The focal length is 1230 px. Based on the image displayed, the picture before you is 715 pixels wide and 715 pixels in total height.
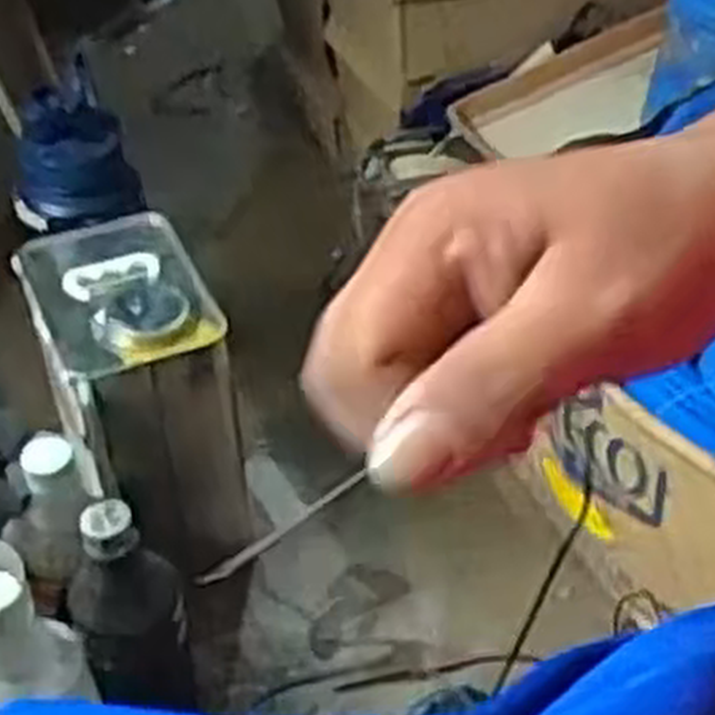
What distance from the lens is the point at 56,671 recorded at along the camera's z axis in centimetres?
73.9

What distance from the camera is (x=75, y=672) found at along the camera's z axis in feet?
2.448

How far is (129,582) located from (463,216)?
0.567 m

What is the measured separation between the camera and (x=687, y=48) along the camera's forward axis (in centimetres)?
81.9

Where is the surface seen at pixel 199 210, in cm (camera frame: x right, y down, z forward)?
(-16.5, -15.5, 134.1)

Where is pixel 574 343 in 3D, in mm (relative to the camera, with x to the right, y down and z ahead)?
(45, -3, 249)

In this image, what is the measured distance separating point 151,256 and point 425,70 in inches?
15.59

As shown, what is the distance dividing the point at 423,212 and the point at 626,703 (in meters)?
0.137

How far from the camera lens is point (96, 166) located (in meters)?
0.898

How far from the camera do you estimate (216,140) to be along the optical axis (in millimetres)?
1352

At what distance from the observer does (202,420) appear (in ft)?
3.241

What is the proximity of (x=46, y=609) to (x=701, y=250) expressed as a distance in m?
0.665

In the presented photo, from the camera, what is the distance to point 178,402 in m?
0.976

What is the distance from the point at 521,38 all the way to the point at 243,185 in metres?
0.366

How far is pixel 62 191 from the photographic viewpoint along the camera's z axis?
0.899 metres

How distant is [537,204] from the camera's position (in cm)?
26.2

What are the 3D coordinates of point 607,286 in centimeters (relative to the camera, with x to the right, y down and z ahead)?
(5.2, -1.5, 25.2)
